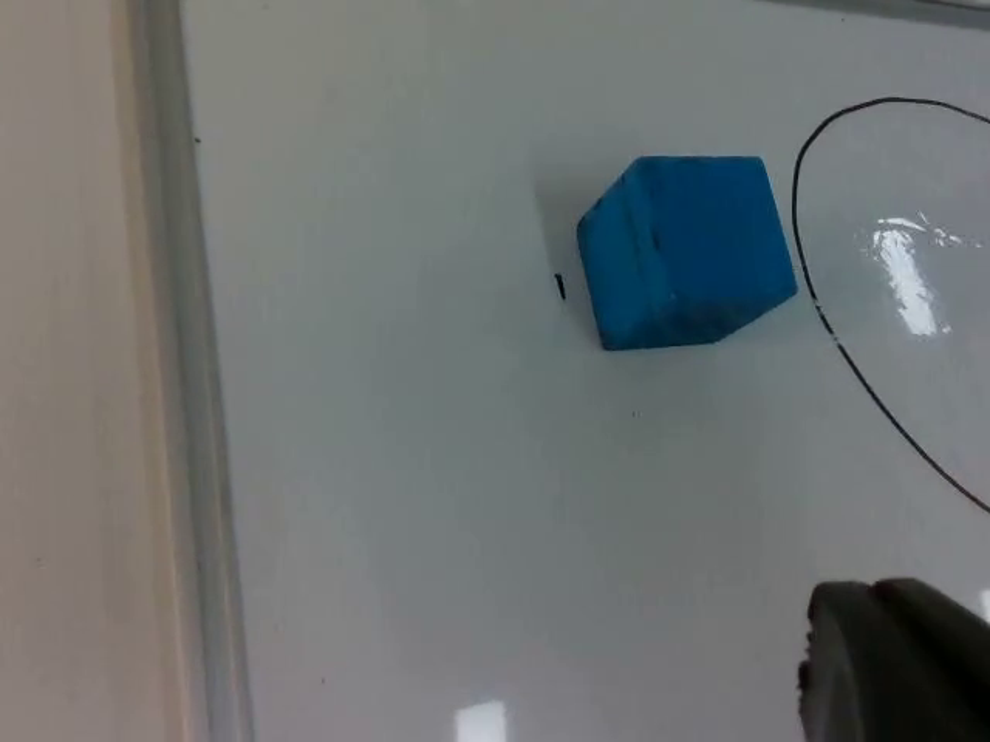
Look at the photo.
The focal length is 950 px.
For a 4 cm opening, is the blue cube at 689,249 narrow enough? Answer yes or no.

no

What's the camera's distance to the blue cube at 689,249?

approximately 31.7 cm

